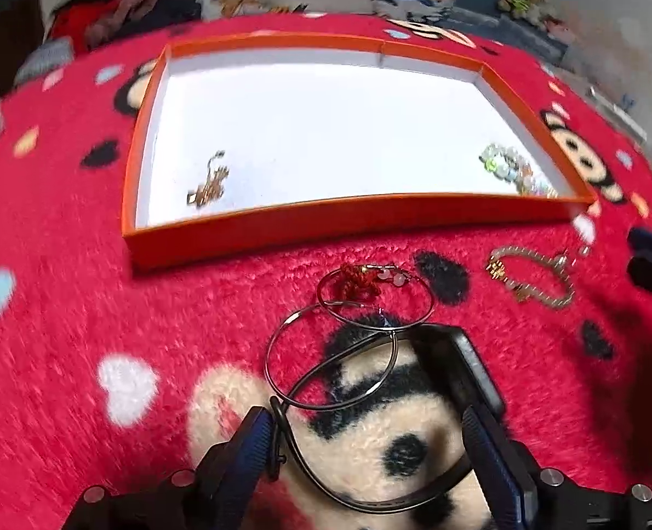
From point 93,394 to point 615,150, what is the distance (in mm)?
575

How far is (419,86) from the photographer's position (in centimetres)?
26.6

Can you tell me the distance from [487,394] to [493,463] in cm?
4.4

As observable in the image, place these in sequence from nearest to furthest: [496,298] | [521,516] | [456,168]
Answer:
[521,516] < [496,298] < [456,168]

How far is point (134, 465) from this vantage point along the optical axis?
0.10m

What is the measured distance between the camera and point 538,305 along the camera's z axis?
166mm

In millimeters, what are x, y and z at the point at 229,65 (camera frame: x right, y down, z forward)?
(-83, -166, 235)

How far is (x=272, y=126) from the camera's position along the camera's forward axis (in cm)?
20.3

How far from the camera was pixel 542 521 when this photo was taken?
46 mm

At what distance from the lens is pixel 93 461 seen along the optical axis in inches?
3.81

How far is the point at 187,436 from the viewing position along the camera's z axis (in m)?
0.11

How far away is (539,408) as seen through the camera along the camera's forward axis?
130 mm

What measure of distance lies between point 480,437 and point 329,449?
2.33 inches

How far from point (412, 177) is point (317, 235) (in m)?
0.08

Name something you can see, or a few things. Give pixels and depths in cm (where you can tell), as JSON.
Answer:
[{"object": "red charm", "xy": [362, 290], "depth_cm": 15.2}, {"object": "coloured bead bracelet", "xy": [515, 170]}, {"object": "black band watch", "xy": [455, 367]}, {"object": "beige bead bracelet", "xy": [531, 279]}, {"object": "orange tray", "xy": [313, 222], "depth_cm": 14.7}]

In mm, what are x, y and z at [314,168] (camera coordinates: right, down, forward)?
(-7, -55, 188)

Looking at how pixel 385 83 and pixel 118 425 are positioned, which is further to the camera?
pixel 385 83
